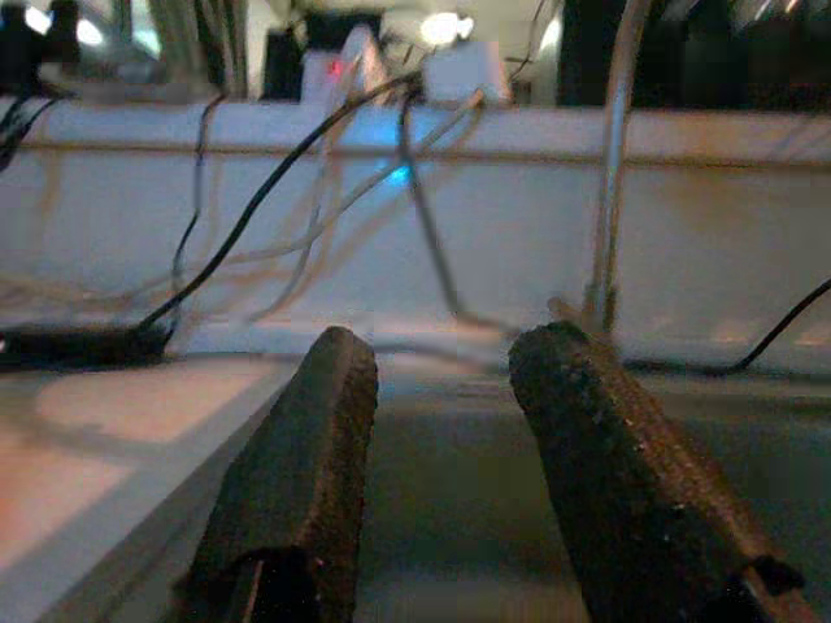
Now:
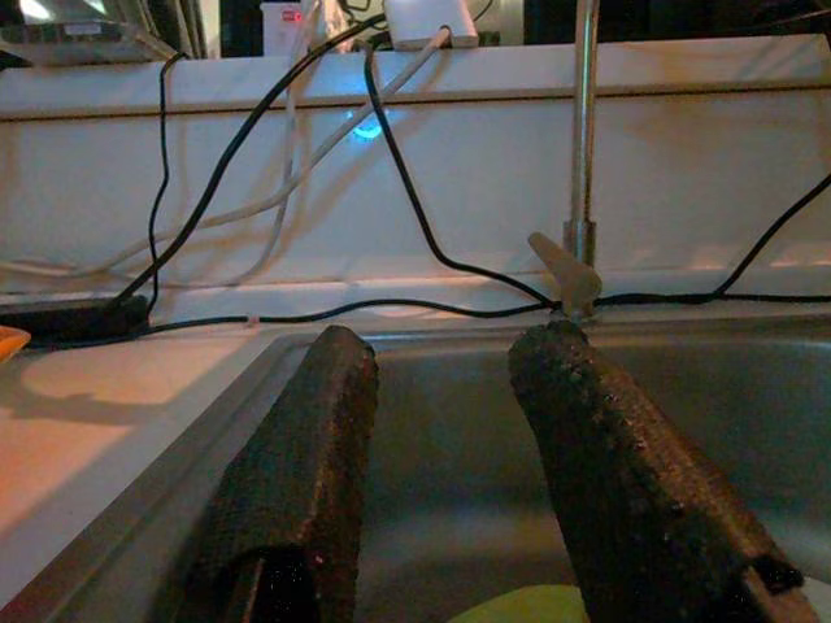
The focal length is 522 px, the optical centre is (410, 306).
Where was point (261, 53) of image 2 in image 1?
[299, 101]
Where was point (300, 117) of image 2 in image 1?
[332, 164]
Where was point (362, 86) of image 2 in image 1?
[395, 138]
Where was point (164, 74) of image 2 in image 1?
[205, 115]
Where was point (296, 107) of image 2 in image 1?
[329, 154]
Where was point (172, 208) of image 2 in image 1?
[200, 242]
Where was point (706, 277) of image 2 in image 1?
[728, 349]
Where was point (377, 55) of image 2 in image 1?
[411, 109]
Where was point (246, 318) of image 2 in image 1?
[261, 354]
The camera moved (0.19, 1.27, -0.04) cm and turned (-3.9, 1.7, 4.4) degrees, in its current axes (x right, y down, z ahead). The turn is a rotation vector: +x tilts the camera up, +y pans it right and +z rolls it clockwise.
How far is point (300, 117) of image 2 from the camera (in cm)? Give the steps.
In image 1: (332, 164)
Lens distortion: small
With the camera's turn undone = (332, 164) rotated by (3.9, -1.7, -4.4) degrees = (302, 131)
Parallax in y = 131 - 117 = 14 px
Pixels from centre = 131 - 306 = -175 px
Depth = (focal length * move down - pixels from centre * move ahead) / parallax = (522 * 1.27 - (-175) * (-0.04)) / 14 = (662.94 - 7) / 14 = 655.94 / 14 = 46.9 cm
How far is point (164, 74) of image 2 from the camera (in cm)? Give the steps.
In image 1: (205, 115)
Lens distortion: small
With the camera's turn undone = (205, 115) rotated by (3.9, -1.7, -4.4) degrees = (165, 89)
Parallax in y = 89 - 74 = 15 px
Pixels from centre = 89 - 306 = -217 px
Depth = (focal length * move down - pixels from centre * move ahead) / parallax = (522 * 1.27 - (-217) * (-0.04)) / 15 = (662.94 - 8.68) / 15 = 654.26 / 15 = 43.6 cm
